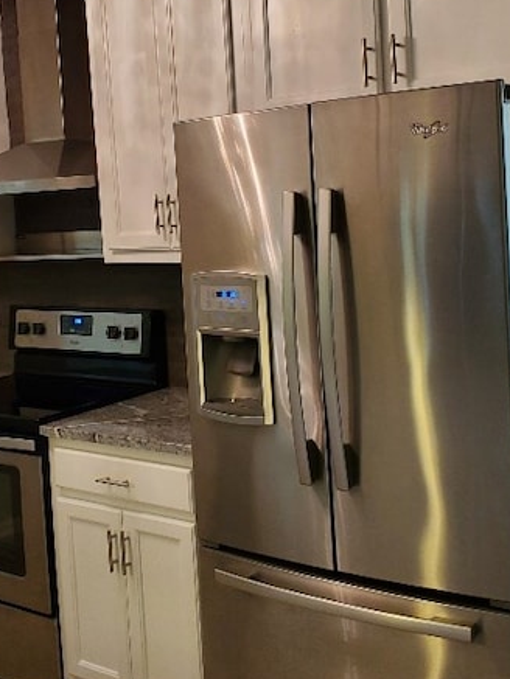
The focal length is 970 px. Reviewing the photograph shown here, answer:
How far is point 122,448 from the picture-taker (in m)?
2.89

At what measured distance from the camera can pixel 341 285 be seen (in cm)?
224

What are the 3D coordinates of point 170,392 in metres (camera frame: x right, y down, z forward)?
(-0.30, 0.18, 3.45)

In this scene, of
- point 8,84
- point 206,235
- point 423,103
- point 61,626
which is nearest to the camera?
point 423,103

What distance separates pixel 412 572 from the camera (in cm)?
229

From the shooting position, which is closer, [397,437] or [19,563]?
[397,437]

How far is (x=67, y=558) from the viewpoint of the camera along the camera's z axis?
308cm

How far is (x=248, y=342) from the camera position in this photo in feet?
8.26

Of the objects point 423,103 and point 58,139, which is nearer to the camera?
point 423,103

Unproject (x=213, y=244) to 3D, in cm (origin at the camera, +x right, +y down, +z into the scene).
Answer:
(-11, -25, 248)

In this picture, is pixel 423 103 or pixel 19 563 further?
pixel 19 563

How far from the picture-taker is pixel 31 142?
3474 mm

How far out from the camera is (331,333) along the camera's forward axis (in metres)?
2.27

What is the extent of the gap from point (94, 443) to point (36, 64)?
1401 mm

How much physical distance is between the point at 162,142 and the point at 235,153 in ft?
2.18

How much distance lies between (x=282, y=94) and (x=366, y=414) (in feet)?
3.16

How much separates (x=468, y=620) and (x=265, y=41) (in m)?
1.59

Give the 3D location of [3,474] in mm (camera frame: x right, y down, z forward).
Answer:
(-823, 440, 3184)

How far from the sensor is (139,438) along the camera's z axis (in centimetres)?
283

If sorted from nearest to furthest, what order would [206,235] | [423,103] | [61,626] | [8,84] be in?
1. [423,103]
2. [206,235]
3. [61,626]
4. [8,84]

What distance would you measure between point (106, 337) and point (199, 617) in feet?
4.00

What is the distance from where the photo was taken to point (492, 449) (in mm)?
2145

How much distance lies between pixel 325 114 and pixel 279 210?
0.86 feet
